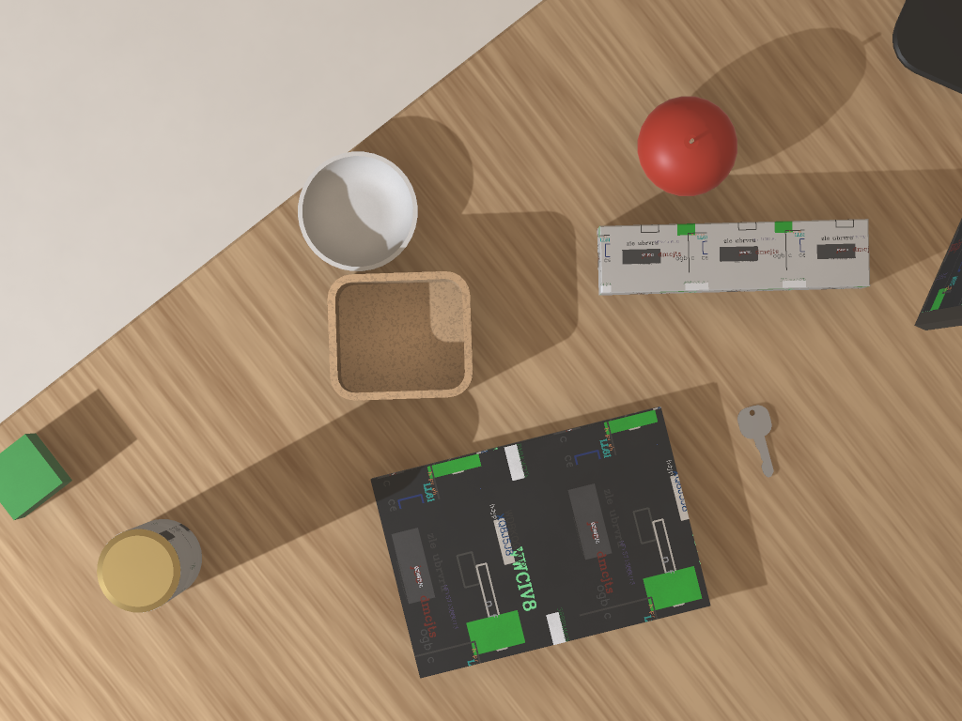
Q1. In this picture, how far from the camera is pixel (280, 574)? Give it in feet.
A1. 5.8 feet

Q2. How far is pixel (944, 72) from where the picture was taken? Give it in feet.
A2. 5.8 feet

Q3. Camera distance of the tray located at (399, 335)? Give it in feet.
A3. 5.8 feet

Q4. Is the book located at (540, 542) or pixel (25, 68) the nearer one?
A4. The book located at (540, 542)

Q5. Based on this photo, what's the distance between the box located at (733, 256) and the book located at (540, 542)? Give it in feet.
A5. 0.8 feet

